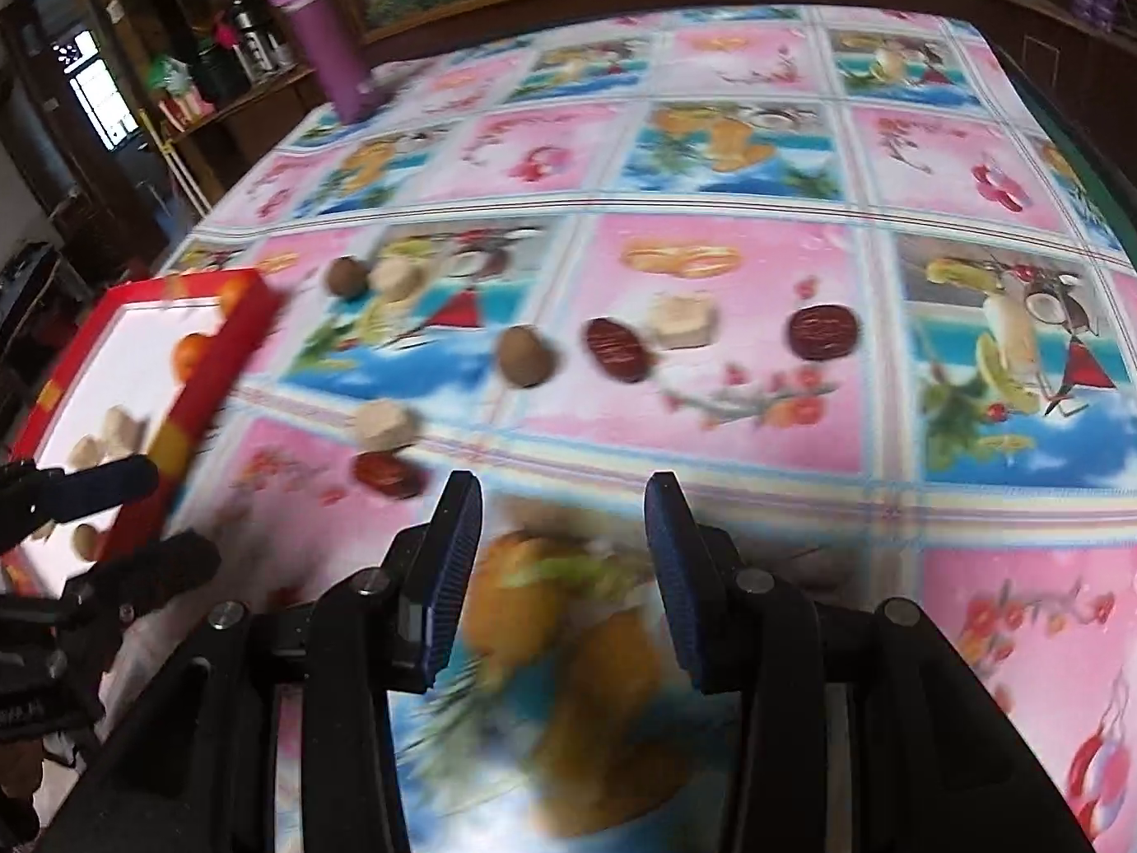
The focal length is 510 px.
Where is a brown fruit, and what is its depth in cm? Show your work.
Pixel: (616, 348)
Edge pixels: (596, 319), (638, 381)
Size in the image = sqrt((638 - 596)^2 + (381 - 319)^2) = 75 px
Physical size ≈ 2.8 cm
Distance from the camera = focal length * physical size / size in the image = 510 * 2.8 / 75 = 19.0 cm
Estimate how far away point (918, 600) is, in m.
0.105
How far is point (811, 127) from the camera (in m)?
0.267
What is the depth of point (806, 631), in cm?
6.2
